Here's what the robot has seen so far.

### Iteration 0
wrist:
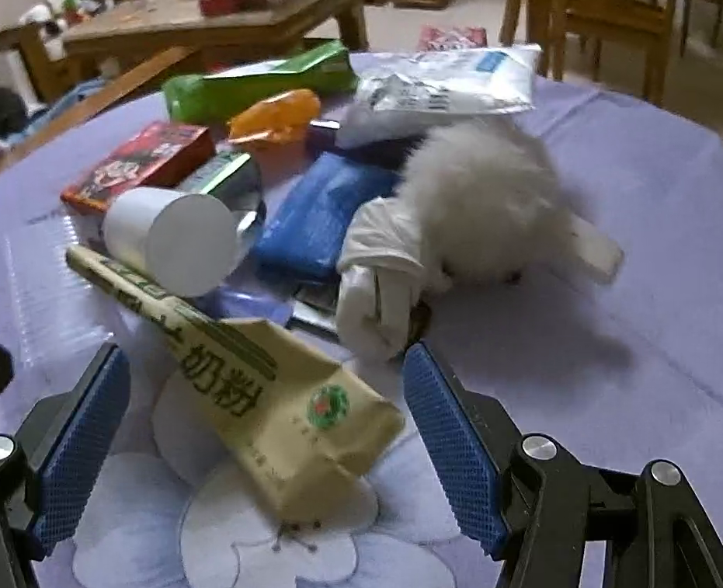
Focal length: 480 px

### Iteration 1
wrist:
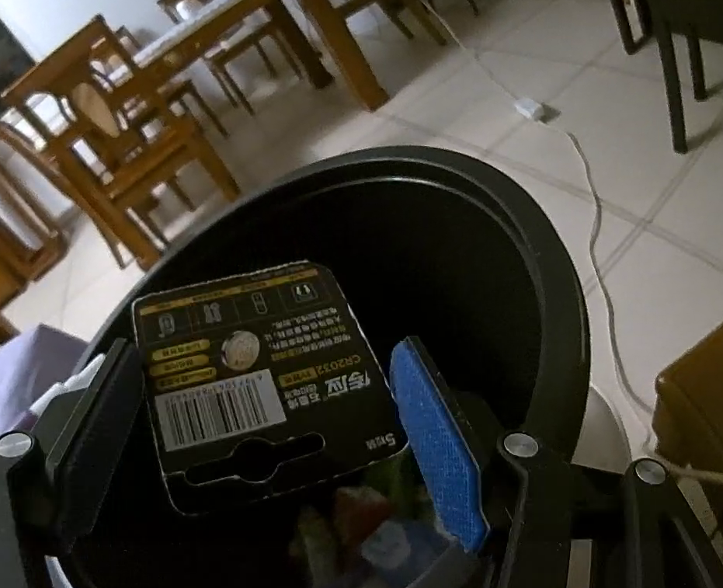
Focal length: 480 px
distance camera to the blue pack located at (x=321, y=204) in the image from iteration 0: 0.220 m.
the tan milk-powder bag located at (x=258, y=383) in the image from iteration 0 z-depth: 0.152 m.
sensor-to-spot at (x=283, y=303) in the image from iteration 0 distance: 0.212 m.
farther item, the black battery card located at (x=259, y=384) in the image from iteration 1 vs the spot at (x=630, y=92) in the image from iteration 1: The spot at (x=630, y=92) in the image from iteration 1.
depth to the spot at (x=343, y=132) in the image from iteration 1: 2.020 m.
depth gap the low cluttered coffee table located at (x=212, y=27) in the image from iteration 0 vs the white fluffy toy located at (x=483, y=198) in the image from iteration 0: 1.284 m.
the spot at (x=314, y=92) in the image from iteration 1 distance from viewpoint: 2.534 m.
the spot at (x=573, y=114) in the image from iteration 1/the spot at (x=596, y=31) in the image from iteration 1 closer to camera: The spot at (x=573, y=114) in the image from iteration 1.
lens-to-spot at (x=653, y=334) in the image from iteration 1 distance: 0.838 m.
